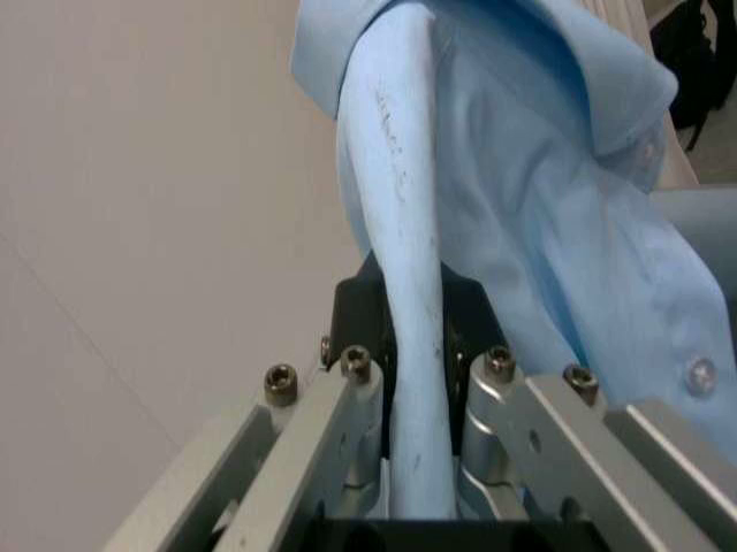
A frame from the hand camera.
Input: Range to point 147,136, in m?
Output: In camera coordinates, point 147,136 has a depth of 0.524 m.
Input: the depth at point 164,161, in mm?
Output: The distance between the lens and point 164,161 is 533 mm.
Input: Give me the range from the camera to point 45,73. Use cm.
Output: The camera is separated from point 45,73 by 44.8 cm.
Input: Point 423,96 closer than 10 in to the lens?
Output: yes
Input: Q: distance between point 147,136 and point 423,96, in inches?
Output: Point 147,136 and point 423,96 sit about 20.7 in from each other.
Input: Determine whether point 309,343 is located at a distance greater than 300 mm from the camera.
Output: yes
